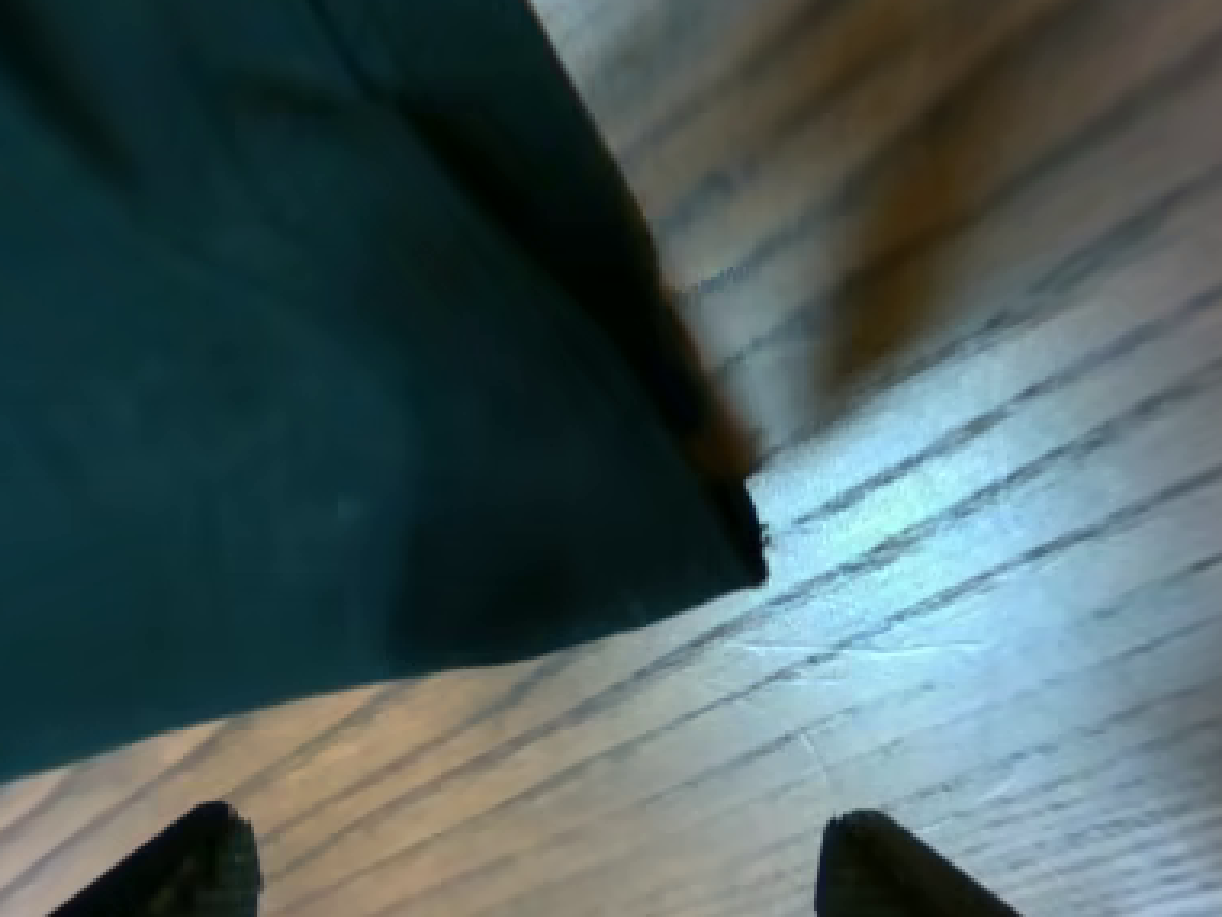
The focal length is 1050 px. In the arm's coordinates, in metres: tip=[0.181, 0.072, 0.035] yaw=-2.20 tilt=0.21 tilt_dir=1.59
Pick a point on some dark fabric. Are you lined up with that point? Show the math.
Dark fabric: pixel (110, 403)
Where the gripper would land: (595, 574)
Error right in the picture: about -0.062 m
Error up in the picture: about 0.019 m
Picture right, in the arm's axes = (cos(yaw), sin(yaw)) = (cos(-2.20), sin(-2.20)) = (-0.589, -0.808)
Picture up, in the arm's axes = (-sin(yaw), cos(yaw)) = (0.808, -0.589)
Move = error right * picture right + error up * picture up = -0.062 * (-0.589, -0.808) + 0.019 * (0.808, -0.589) = (0.052, 0.039) m
New position = tip + move = (0.181, 0.072) + (0.052, 0.039) = (0.233, 0.111) m
Distance to move = sqrt(0.052^2 + 0.039^2) = 0.065 m
Lined up (within 0.02 m)? 0.065 >= 0.02, so no
